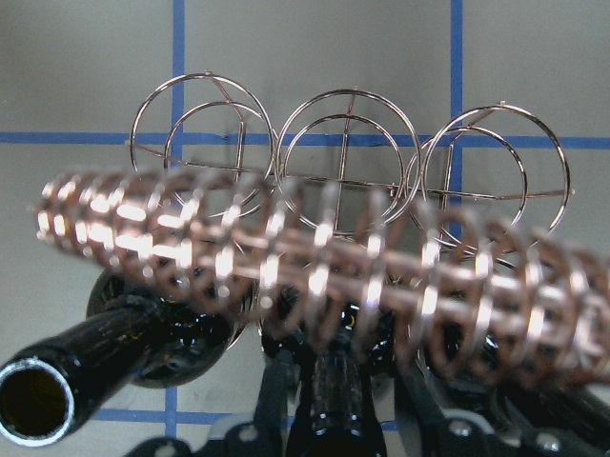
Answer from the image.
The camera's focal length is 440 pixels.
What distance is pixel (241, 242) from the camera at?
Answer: around 13.1 centimetres
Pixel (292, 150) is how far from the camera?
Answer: around 37.1 centimetres
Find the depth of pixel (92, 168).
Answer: around 37.8 centimetres
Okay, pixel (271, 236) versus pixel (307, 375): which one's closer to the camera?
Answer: pixel (271, 236)
